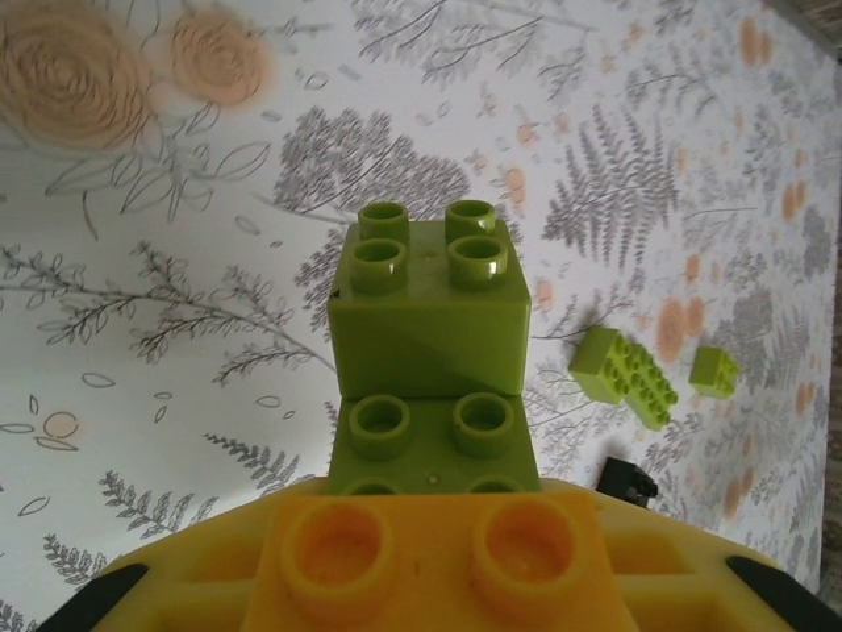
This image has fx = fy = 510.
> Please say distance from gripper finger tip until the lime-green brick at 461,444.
22 millimetres
